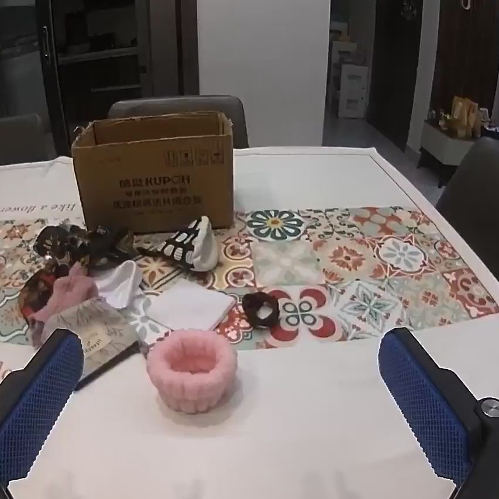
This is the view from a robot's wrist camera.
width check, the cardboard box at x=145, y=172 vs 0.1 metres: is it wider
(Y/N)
Y.

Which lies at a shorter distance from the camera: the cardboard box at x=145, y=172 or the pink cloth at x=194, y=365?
The pink cloth.

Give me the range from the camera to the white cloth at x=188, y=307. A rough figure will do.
~0.41 metres.

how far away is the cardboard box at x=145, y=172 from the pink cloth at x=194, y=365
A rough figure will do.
~0.28 metres.

